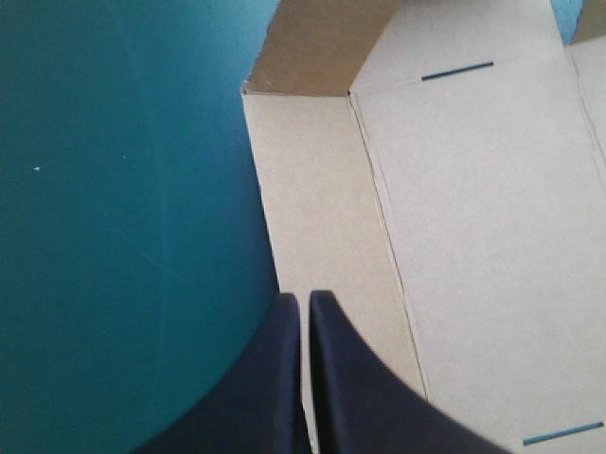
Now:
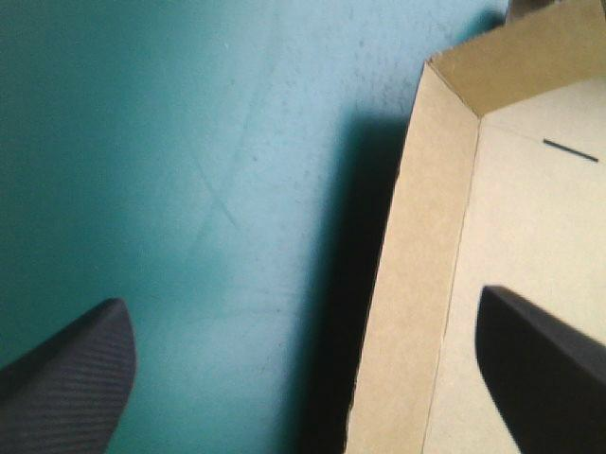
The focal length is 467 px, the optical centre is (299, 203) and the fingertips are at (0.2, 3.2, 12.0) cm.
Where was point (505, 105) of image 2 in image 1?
[355, 75]
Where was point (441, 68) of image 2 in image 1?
[260, 88]
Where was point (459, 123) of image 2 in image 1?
[320, 114]
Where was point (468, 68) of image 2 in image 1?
[281, 75]
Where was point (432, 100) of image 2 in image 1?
[270, 116]
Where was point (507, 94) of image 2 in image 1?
[341, 69]
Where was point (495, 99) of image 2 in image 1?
[340, 78]
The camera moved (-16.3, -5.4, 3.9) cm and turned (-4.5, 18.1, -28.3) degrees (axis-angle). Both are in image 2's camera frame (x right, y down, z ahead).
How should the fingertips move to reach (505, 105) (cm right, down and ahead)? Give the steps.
Same point in image 1: (355, 75)
Lens distortion: small
With the camera's turn undone = (355, 75) rotated by (4.5, -18.1, 28.3) degrees = (276, 44)
Shift in x = 276 - 505 = -229 px
Pixels from centre = 276 - 299 = -23 px
Depth = (focal length × move right - pixels from centre × move ahead) / shift = (467 × (-16.3) - (-23) × 3.9) / (-229) = (-7612.1 - (-89.7)) / (-229) = -7522.4 / (-229) = 32.8 cm
Right of the camera ≈ 14.3 cm
Down from the camera ≈ -6.8 cm
Offset = (right, down, depth) - fingertips = (14.3, -6.8, 32.8) - (0.2, 3.2, 12.0) = (14.1, -10.0, 20.8) cm
Would closing now pinch that exact spot? no
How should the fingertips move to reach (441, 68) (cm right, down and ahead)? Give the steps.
Same point in image 1: (260, 88)
Lens distortion: small
With the camera's turn undone = (260, 88) rotated by (4.5, -18.1, 28.3) degrees = (182, -2)
Shift in x = 182 - 441 = -259 px
Pixels from centre = 182 - 299 = -117 px
Depth = (focal length × move right - pixels from centre × move ahead) / shift = (467 × (-16.3) - (-117) × 3.9) / (-259) = (-7612.1 - (-456.3)) / (-259) = -7155.8 / (-259) = 27.6 cm
Right of the camera = (x - centre x) × depth / focal length = (441 - 299) × 27.6 / 467 = 8.4 cm
Down from the camera = (y - centre y) × depth / focal length = (68 - 203) × 27.6 / 467 = -8.0 cm
Offset = (right, down, depth) - fingertips = (8.4, -8.0, 27.6) - (0.2, 3.2, 12.0) = (8.2, -11.2, 15.6) cm
Would closing now pinch that exact spot? no
